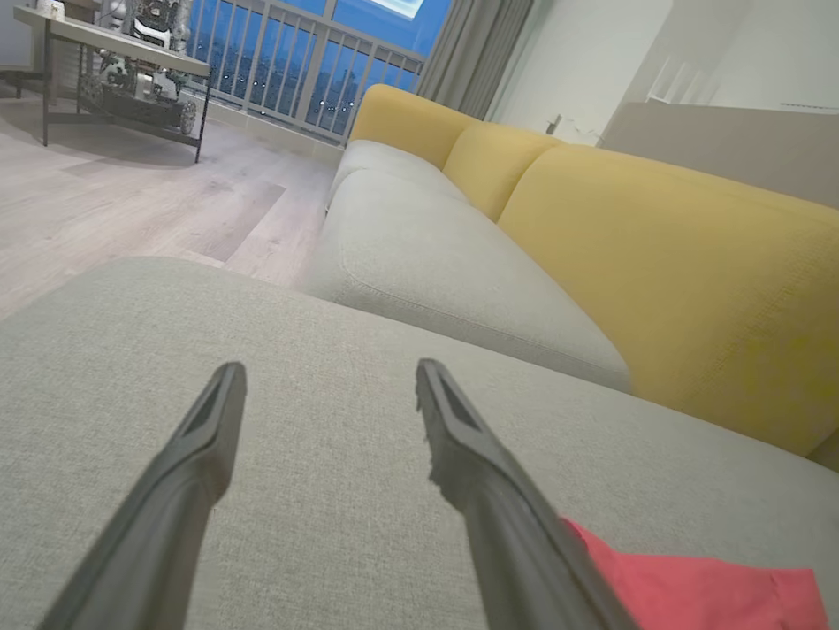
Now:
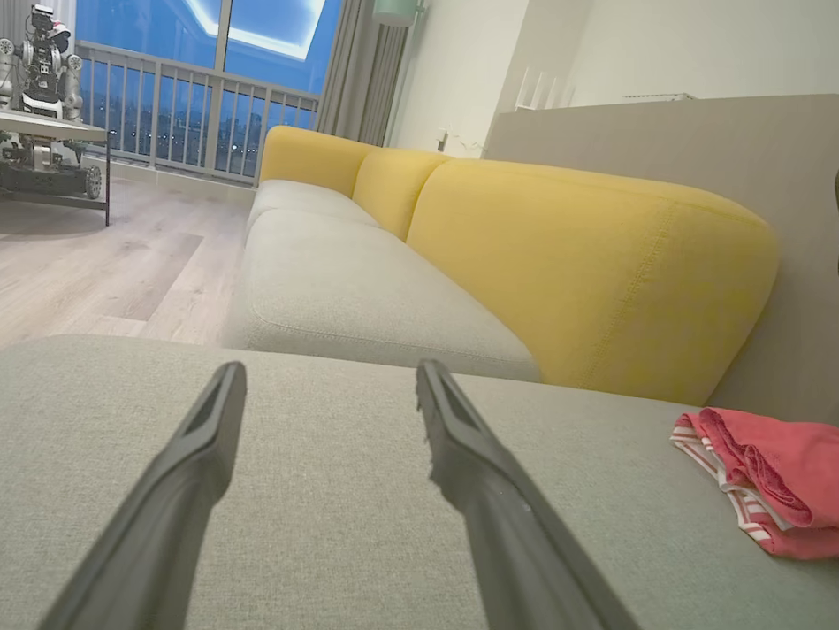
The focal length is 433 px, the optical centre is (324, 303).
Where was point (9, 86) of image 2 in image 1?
[123, 9]
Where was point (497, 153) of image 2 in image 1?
[616, 144]
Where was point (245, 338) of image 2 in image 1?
[332, 293]
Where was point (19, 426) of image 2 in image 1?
[132, 335]
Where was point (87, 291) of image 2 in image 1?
[173, 222]
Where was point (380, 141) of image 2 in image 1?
[482, 114]
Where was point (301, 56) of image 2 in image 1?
[409, 14]
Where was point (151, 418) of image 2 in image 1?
[257, 352]
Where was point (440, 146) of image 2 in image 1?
[550, 128]
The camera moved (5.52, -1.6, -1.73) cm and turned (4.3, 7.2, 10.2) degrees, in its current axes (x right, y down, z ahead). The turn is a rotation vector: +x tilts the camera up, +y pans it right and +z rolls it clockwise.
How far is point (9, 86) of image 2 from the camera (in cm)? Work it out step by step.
Match in image 1: (123, 9)
Lens distortion: too large to triangulate
Depth ≈ 211.0 cm
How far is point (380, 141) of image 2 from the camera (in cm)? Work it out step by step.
Match in image 1: (482, 114)
Lens distortion: small
Corrected for the turn = (482, 114) rotated by (-4.3, -7.2, -10.2) degrees = (389, 138)
Parallax in x = 389 - 380 = 9 px, too small to triangulate
Depth ≈ 334.0 cm
